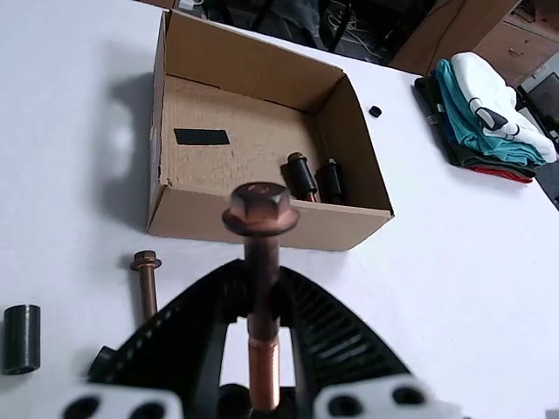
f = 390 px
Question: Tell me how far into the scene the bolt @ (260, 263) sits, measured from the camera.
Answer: 4.6 inches

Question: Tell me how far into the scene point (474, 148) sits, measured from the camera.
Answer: 22.0 inches

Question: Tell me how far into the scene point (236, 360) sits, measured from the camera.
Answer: 10.8 inches

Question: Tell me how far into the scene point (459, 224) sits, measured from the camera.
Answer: 19.3 inches

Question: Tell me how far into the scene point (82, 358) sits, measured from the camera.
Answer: 9.4 inches

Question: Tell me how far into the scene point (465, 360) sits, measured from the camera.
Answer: 14.5 inches

